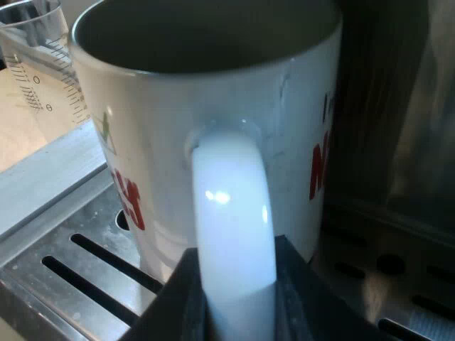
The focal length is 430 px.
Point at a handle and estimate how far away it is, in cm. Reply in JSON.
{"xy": [234, 227], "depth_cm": 9.0}
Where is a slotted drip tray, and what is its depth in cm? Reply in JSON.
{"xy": [76, 284], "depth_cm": 18.1}
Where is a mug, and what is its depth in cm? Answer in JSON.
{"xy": [209, 94], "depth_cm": 10.6}
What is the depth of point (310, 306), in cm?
7.6
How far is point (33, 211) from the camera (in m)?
0.228
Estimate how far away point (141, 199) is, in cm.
13.5
